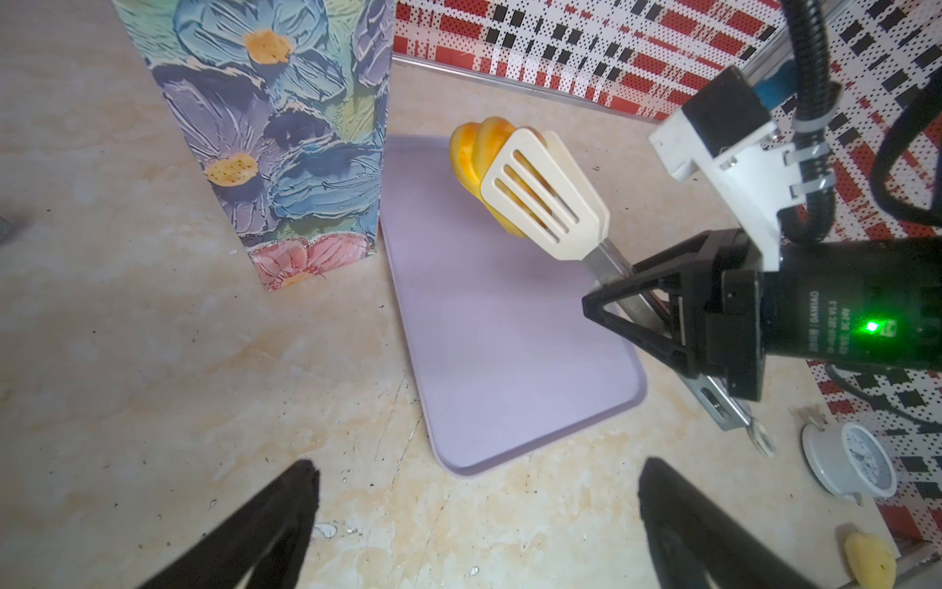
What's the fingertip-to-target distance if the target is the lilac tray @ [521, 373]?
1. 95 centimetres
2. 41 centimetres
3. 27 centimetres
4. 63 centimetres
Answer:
3
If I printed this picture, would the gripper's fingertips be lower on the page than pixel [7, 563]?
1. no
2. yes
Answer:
1
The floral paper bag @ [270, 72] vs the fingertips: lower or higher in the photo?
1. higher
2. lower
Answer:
1
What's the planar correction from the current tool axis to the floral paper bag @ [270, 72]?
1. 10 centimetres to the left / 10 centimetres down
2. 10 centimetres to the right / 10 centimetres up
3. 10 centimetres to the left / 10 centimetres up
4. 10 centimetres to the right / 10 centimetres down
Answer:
3
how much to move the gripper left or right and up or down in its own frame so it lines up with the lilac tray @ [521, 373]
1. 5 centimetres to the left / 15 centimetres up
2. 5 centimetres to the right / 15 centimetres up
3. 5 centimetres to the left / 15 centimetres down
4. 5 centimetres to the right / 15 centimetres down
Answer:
4
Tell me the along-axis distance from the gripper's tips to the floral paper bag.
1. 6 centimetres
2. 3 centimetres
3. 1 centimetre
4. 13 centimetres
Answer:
4
